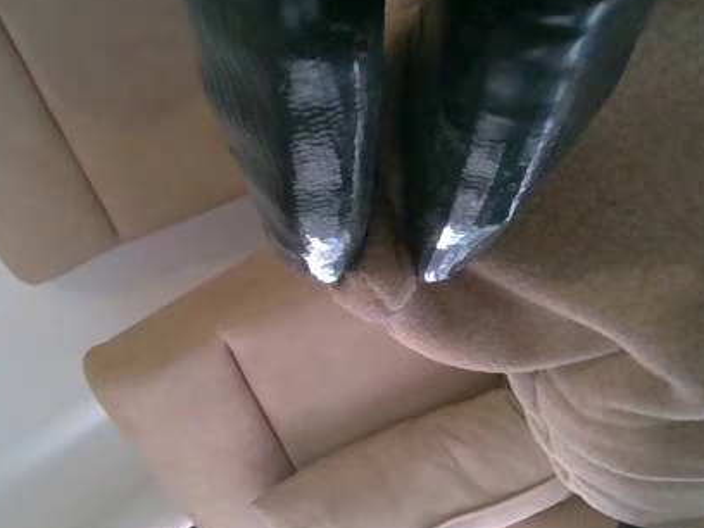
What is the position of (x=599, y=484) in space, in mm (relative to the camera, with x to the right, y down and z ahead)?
(63, 56, 173)

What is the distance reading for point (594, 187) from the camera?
10.1 centimetres

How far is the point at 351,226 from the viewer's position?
7.8cm

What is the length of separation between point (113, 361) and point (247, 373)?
0.627 feet

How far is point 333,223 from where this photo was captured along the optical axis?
0.249ft

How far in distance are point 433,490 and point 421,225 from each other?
1.028 metres

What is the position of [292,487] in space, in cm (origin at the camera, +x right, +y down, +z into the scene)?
(-9.3, 34.9, 105.0)

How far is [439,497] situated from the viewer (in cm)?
104.4

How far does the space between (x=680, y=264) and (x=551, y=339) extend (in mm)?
24

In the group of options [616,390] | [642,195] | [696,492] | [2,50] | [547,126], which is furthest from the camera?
[2,50]

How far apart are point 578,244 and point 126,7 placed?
3.366 ft

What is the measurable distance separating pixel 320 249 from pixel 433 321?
3.8cm

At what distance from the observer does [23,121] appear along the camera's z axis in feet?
3.325

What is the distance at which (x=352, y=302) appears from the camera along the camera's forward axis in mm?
94

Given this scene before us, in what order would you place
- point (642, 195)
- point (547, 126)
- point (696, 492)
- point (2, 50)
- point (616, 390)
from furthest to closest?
point (2, 50) → point (696, 492) → point (616, 390) → point (642, 195) → point (547, 126)

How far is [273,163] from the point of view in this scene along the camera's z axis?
0.067m

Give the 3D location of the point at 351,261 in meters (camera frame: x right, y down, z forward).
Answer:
(0.000, 0.000, 0.087)

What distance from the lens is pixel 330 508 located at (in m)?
1.033

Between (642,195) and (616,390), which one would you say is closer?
(642,195)

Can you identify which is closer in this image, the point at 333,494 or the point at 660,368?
the point at 660,368

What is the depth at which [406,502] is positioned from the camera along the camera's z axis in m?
1.039

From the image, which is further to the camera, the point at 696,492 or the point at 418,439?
the point at 418,439

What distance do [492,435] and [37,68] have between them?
85.5 centimetres
